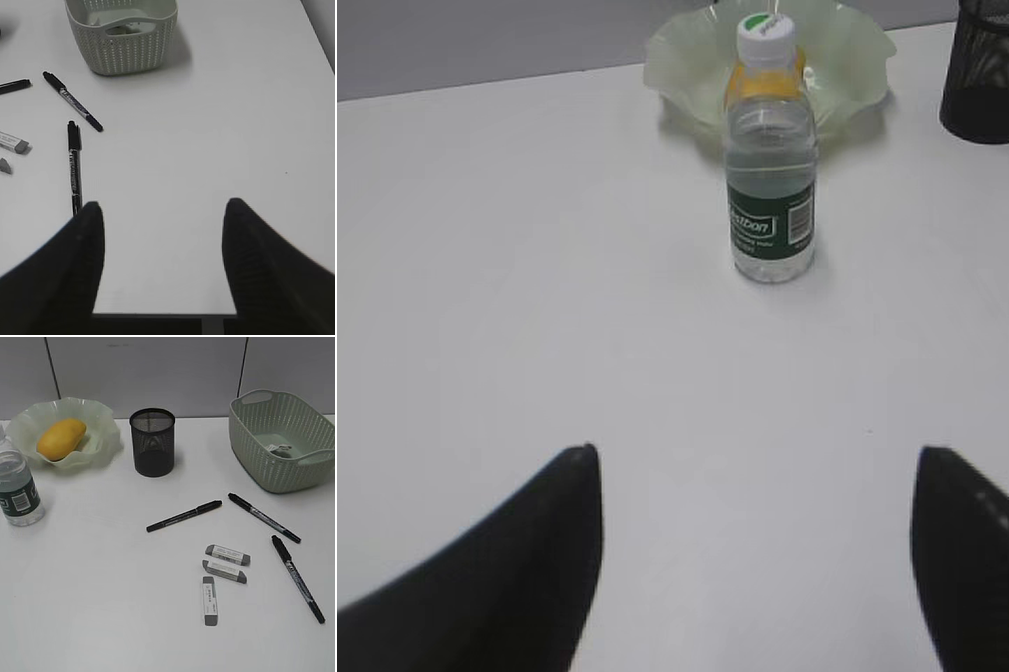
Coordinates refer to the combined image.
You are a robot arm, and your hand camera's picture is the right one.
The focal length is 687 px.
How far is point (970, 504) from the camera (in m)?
0.095
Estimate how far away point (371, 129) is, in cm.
62.9
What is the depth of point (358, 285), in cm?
49.9
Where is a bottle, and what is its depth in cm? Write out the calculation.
Position in the image: (770, 168)
Edges: (723, 142), (817, 142)
Span in the image = 817 − 723 = 94 px
Physical span ≈ 5.6 cm
Depth = focal length × physical span / span in the image = 687 × 5.6 / 94 = 40.9 cm
